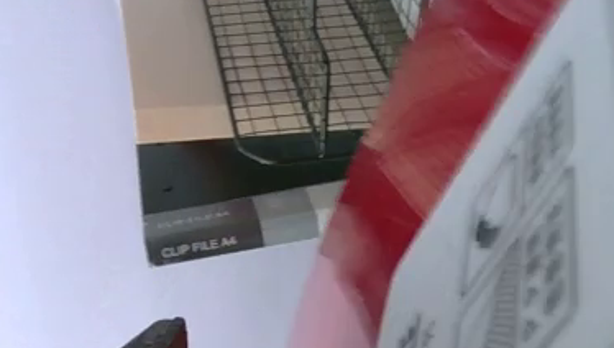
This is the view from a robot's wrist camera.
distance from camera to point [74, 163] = 0.884 meters.
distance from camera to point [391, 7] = 0.537 meters.
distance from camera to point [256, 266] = 0.915 meters.
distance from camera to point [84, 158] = 0.887 meters.
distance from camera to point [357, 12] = 0.541 meters.
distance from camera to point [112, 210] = 0.889 meters.
